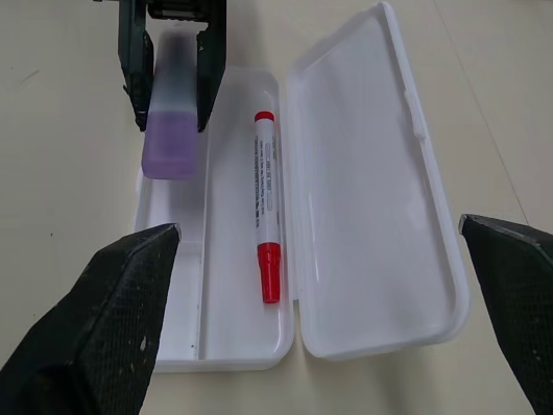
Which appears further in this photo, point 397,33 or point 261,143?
point 261,143

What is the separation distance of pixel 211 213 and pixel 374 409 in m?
0.14

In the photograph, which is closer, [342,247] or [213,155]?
[342,247]

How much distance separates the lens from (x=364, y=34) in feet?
0.81

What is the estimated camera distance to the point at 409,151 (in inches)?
7.72

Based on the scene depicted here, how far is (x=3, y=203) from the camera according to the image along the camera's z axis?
0.24m

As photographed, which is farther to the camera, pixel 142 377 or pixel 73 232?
pixel 73 232

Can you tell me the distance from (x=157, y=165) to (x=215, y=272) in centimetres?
7.1

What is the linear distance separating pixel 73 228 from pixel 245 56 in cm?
18.7

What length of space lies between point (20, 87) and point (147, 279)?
0.880 feet

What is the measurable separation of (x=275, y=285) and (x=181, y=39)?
159 millimetres

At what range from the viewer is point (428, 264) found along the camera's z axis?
0.17 metres

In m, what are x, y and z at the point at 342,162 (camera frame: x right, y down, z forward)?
(0.038, -0.026, 0.233)

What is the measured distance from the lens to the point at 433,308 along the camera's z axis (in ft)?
0.55

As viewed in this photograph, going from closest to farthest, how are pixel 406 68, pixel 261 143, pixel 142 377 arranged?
pixel 142 377, pixel 406 68, pixel 261 143

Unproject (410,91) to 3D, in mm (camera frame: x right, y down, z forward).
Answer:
(67, -58, 200)

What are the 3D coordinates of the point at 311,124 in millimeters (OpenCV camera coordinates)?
(23, -54, 264)

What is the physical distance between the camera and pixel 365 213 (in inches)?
8.26

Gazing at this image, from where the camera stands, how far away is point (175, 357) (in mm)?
215

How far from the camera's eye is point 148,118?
21.6 centimetres

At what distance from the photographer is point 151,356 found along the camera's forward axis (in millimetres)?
82

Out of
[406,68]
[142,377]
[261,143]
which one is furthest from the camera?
[261,143]

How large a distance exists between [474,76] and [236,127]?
240 mm
